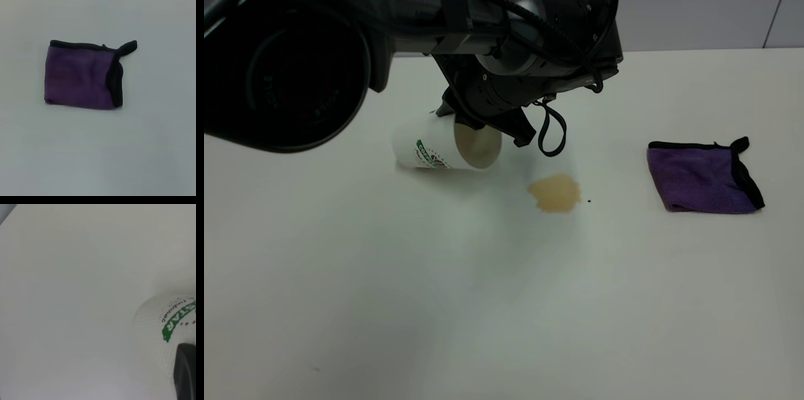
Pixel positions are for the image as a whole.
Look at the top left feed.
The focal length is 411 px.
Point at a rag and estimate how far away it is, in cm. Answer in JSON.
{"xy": [81, 76], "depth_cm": 60.2}
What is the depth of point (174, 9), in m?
0.687
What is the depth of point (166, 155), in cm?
54.8
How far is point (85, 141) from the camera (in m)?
0.557
